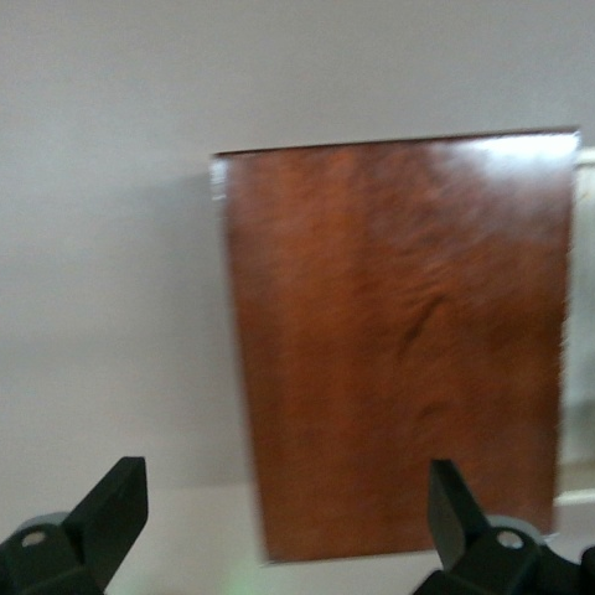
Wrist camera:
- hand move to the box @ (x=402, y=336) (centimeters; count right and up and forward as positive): [7.5, 1.9, 20.6]
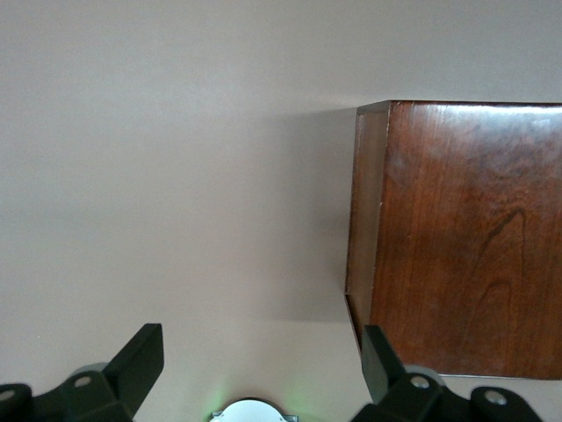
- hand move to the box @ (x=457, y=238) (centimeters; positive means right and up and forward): [21.2, 1.4, 23.3]
